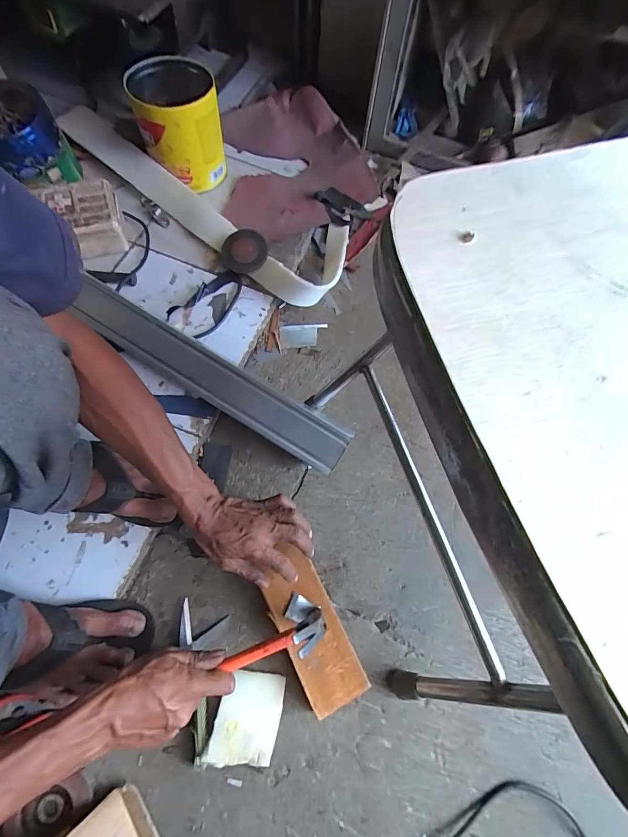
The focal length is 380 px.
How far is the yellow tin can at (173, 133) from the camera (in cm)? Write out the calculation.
Endpoints: (156, 56), (207, 191)
Actual span ≈ 27.7 cm
Apparent span = sqrt((207 - 156)^2 + (191 - 56)^2) = 144 px
Distance from the camera = focal length * actual span / apparent span = 380 * 27.7 / 144 = 73.1 cm
